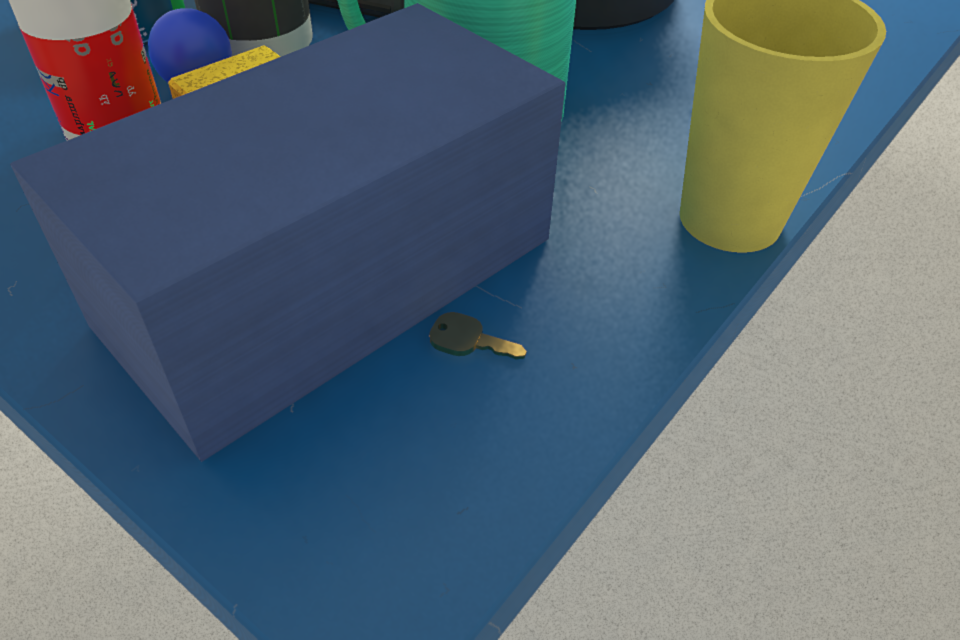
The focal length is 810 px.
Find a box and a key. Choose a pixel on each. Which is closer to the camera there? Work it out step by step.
Box: at (299, 213), depth ≈ 25.4 cm
Key: at (469, 337), depth ≈ 32.4 cm
Depths: 25.4 < 32.4
Answer: box
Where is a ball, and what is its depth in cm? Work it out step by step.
Location: (186, 42)
Edges: (174, 10), (197, 68)
Apparent span = √((197 - 174)² + (68 - 10)²) = 62 px
True span ≈ 3.2 cm
Depth = focal length · true span / apparent span = 810 · 3.2 / 62 = 41.8 cm
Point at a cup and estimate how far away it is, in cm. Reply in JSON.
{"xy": [768, 110], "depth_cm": 30.7}
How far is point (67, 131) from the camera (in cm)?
36.1
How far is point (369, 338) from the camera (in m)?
0.314
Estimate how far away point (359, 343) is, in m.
0.312
